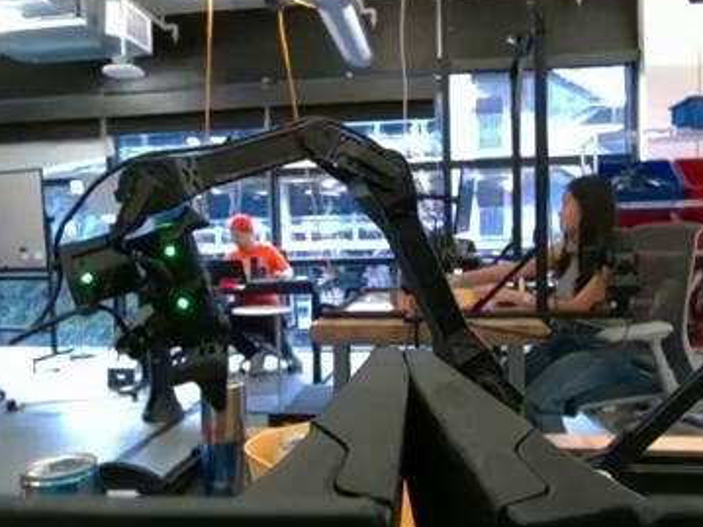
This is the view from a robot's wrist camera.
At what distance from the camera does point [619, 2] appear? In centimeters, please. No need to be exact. Its depth is about 487 cm.
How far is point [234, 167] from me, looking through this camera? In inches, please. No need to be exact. Estimated at 26 in.
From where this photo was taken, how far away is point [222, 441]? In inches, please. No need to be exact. About 26 in from the camera.
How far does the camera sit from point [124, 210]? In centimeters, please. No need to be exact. Roughly 63 cm.
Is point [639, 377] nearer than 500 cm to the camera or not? Yep
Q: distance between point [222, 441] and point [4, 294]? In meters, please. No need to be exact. Somewhere around 5.29 m.
